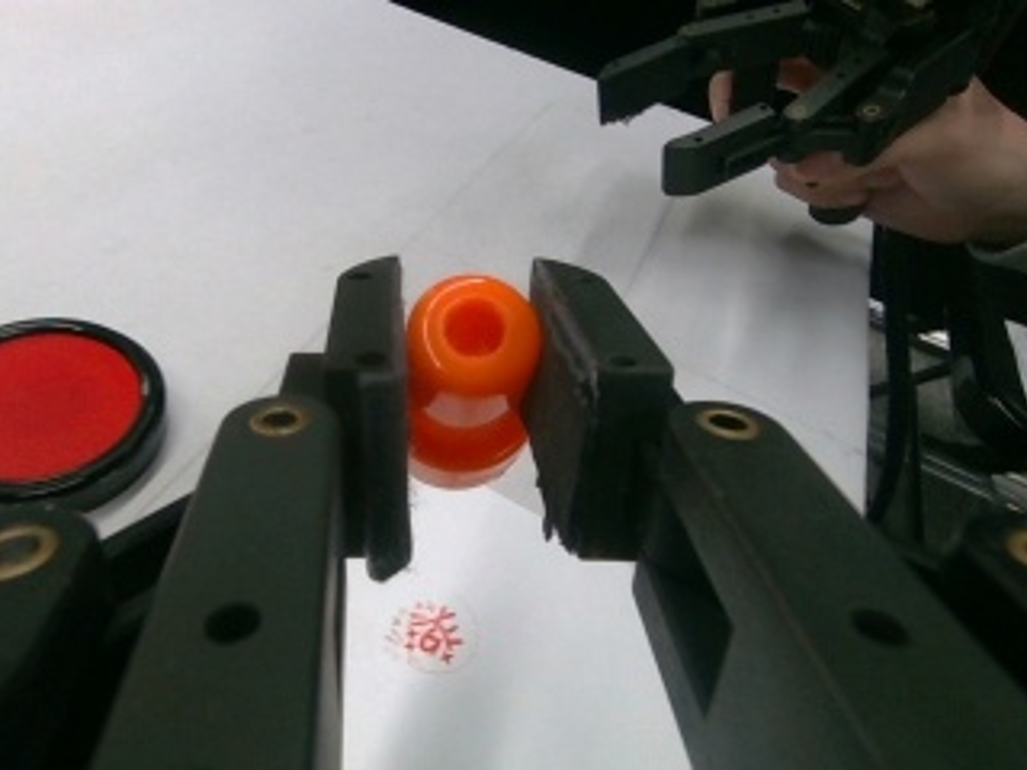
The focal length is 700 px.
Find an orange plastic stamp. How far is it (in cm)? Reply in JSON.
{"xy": [470, 319], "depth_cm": 10.0}
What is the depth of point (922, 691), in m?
0.045
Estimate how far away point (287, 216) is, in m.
0.300
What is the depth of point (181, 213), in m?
0.287
